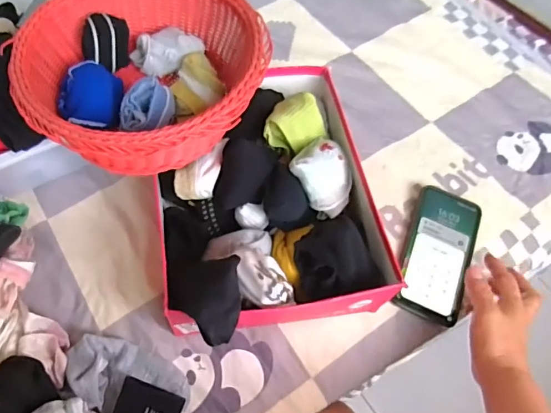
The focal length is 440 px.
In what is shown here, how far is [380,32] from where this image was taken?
0.79m

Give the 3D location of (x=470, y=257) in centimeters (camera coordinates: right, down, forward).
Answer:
(23.1, 6.2, 60.3)

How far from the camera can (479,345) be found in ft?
1.65

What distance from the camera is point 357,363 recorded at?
0.55 meters

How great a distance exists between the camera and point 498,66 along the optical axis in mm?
791

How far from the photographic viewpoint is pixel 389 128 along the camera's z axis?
70.3cm

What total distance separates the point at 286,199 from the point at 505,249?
30.5cm

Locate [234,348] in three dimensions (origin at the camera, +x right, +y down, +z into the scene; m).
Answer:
(-0.050, 0.165, 0.522)

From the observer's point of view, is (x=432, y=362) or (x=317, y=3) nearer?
(x=317, y=3)

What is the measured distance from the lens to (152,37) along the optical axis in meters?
0.54

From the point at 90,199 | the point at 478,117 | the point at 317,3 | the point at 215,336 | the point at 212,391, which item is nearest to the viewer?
the point at 215,336

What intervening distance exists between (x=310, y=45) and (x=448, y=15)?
0.821 ft

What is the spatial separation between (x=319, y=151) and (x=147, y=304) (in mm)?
278

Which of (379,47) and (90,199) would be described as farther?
(379,47)

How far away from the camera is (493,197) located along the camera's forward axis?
659 mm

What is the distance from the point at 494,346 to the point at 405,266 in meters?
0.12

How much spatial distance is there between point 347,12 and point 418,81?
18.4 centimetres

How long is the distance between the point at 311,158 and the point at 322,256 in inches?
4.61

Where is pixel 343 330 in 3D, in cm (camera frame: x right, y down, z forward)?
(7.5, 14.7, 55.4)

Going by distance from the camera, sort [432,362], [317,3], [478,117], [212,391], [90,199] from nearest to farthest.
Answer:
[212,391]
[90,199]
[478,117]
[317,3]
[432,362]

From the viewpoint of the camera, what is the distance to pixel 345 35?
783 mm

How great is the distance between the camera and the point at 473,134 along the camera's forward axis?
0.72 metres

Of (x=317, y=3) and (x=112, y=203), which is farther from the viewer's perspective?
(x=317, y=3)
